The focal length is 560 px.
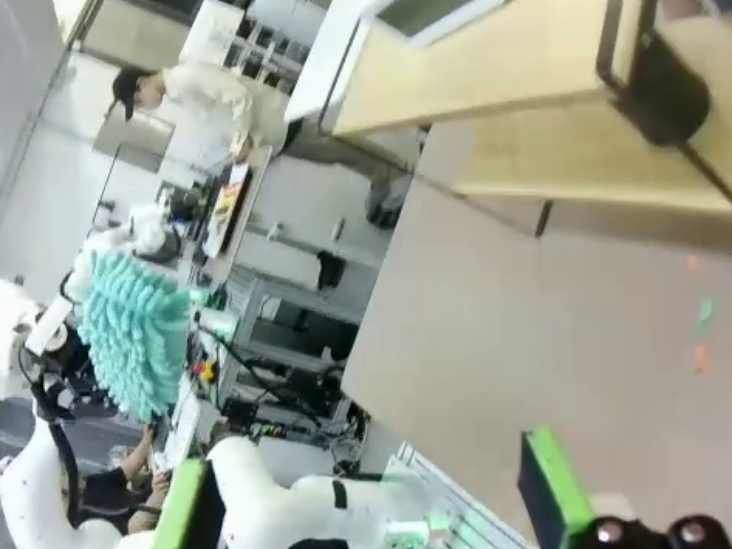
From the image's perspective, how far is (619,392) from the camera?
57.6 centimetres

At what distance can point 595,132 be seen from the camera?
0.51 m

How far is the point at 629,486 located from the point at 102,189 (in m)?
5.79

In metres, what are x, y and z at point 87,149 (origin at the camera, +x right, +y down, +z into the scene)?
(-2.879, -1.313, 5.185)

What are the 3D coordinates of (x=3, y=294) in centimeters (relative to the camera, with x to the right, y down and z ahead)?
(-53.2, 2.8, 69.9)

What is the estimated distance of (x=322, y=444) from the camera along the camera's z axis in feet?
8.66

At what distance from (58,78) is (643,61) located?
5970mm

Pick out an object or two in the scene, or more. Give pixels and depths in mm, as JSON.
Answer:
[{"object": "shelf", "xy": [584, 42], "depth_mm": 291}]

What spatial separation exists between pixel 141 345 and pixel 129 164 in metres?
5.60

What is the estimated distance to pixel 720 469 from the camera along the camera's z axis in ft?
1.44

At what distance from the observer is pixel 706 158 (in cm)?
38.8

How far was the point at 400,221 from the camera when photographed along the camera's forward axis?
3.639 ft

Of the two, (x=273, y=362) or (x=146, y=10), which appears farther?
(x=146, y=10)

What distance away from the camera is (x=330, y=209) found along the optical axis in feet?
11.98

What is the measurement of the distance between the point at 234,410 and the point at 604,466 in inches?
82.04

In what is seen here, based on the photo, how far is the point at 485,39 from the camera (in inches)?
15.22

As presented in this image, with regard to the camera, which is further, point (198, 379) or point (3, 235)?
point (3, 235)

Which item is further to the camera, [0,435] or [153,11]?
[153,11]
